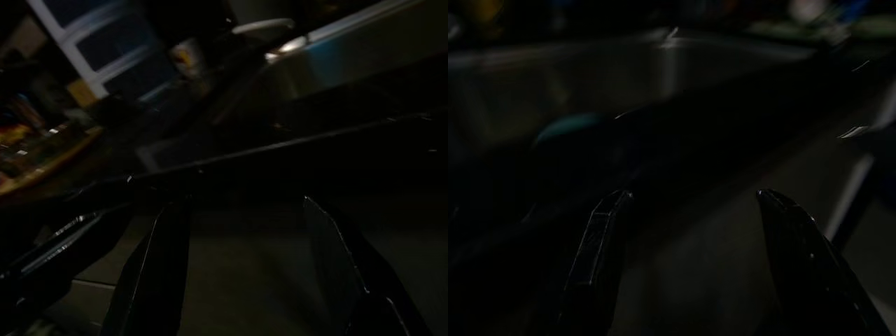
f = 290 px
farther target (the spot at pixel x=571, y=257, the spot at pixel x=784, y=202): the spot at pixel x=784, y=202
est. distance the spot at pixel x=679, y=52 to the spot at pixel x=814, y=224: 612 millimetres
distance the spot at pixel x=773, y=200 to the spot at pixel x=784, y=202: 5 millimetres
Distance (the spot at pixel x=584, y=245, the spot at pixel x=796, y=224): 61 millimetres
